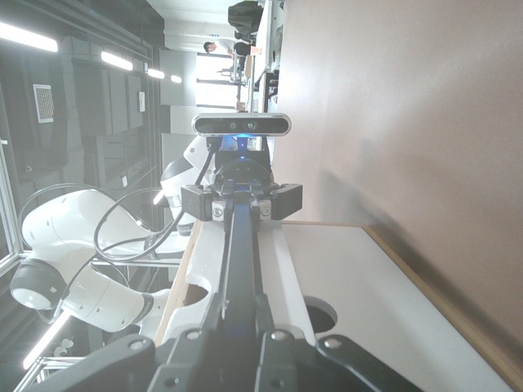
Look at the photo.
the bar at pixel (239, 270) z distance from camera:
17.0 centimetres.
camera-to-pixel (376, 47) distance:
38.8 centimetres.
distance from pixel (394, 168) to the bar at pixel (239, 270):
23.2 centimetres.
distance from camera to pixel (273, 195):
29.9 centimetres.
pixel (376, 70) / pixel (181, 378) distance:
39.4 centimetres.
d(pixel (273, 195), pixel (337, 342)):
19.6 centimetres.
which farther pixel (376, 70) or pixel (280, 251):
Pixel (376, 70).
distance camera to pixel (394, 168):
33.2 centimetres.
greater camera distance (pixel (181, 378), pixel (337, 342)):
Pixel (337, 342).
